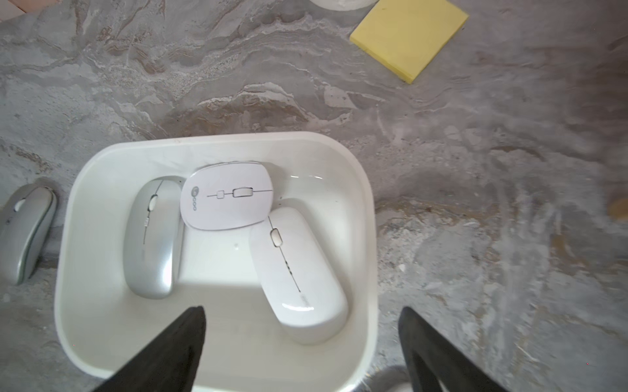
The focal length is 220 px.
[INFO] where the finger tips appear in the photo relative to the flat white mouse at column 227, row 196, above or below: below
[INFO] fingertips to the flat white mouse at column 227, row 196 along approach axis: 11 cm
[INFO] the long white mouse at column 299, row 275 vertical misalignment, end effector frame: 5 cm down
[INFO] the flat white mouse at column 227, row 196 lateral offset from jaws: 7 cm left
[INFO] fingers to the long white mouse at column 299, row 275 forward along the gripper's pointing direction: 7 cm
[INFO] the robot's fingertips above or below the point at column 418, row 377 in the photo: above
